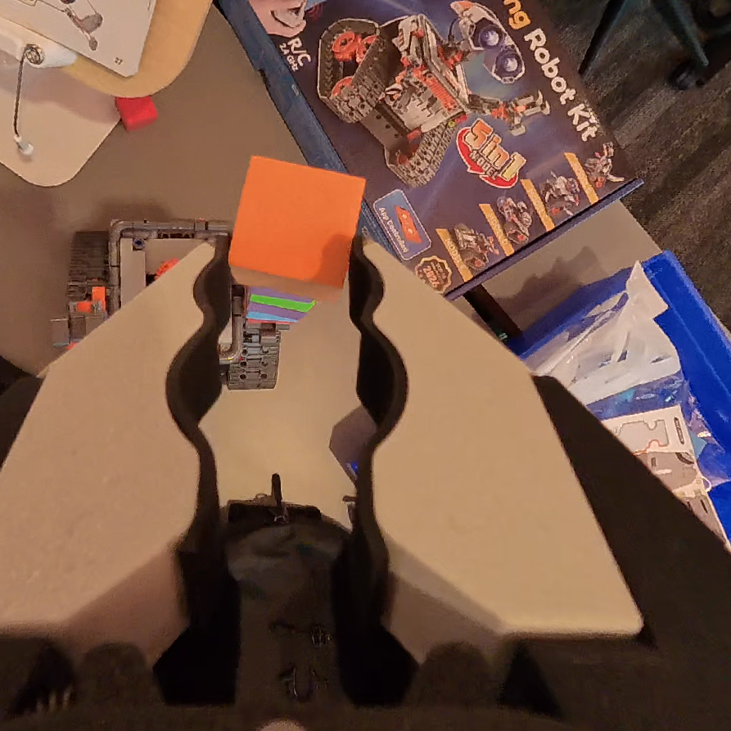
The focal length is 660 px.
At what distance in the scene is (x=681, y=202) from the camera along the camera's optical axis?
1.90 m

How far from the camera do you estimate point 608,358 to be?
0.52 metres

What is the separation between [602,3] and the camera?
5.979ft

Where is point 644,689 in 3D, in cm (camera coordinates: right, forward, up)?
(2.4, 6.4, -2.8)

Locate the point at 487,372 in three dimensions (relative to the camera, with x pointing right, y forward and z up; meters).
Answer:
(0.017, 0.098, 0.000)

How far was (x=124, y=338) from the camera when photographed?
97 mm

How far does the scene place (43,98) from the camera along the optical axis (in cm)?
49.2

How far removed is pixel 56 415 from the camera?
83 millimetres

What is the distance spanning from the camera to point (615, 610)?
0.07 m

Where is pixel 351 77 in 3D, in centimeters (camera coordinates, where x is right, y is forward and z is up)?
(-1.4, 50.7, 23.2)

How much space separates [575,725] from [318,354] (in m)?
0.51

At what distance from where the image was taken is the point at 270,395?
21.84 inches

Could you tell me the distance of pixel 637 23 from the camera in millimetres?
1859
